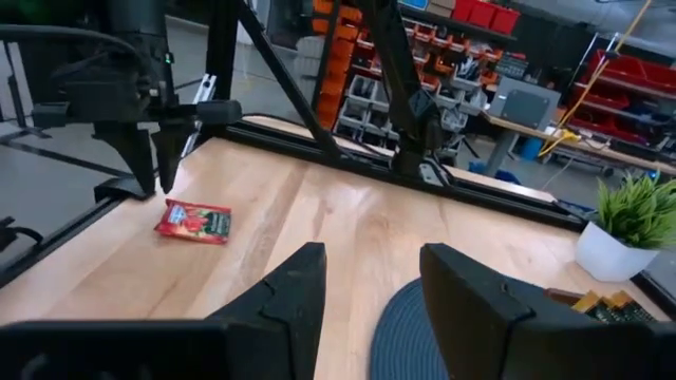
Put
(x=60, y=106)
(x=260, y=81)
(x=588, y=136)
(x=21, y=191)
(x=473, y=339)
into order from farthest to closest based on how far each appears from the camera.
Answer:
(x=260, y=81), (x=588, y=136), (x=21, y=191), (x=60, y=106), (x=473, y=339)

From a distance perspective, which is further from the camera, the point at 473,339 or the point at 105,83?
the point at 105,83

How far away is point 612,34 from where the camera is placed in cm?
399.6

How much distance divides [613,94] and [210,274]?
496.4cm

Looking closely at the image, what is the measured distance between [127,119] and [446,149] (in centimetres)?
204.2

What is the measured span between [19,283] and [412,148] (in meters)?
0.534

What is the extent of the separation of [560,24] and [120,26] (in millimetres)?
4886

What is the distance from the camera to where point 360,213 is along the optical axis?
0.506 meters

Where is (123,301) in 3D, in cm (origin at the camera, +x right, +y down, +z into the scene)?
(-17.9, 9.0, 28.0)

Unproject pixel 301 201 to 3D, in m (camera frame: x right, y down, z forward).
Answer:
(-0.055, 0.013, 0.494)

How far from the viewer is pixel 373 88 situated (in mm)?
2275

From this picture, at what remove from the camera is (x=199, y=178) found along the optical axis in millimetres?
477

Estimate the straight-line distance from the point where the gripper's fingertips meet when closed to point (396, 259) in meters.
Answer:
0.331

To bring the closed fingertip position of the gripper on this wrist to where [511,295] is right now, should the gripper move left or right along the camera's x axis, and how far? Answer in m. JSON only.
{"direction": "right", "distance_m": 0.024}

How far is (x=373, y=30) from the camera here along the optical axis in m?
0.469

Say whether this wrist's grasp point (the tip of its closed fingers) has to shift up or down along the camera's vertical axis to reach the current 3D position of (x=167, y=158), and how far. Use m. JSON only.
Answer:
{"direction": "up", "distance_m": 0.052}

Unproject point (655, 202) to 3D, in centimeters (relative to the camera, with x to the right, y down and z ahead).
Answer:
(42.0, 1.3, 45.2)

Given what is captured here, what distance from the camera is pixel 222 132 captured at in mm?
612

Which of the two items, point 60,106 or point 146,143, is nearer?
point 60,106

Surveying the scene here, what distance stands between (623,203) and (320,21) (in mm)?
2233

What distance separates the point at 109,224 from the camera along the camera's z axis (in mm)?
355

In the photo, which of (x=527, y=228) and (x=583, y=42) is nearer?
(x=527, y=228)

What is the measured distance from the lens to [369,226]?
18.81 inches

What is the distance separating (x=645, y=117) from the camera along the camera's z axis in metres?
3.578

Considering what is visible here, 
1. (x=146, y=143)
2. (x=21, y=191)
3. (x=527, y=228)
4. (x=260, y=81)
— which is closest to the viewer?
(x=146, y=143)

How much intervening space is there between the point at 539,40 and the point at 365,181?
444.2 centimetres

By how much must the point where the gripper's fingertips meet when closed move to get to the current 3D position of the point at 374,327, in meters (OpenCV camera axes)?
(0.022, 0.109, 0.213)
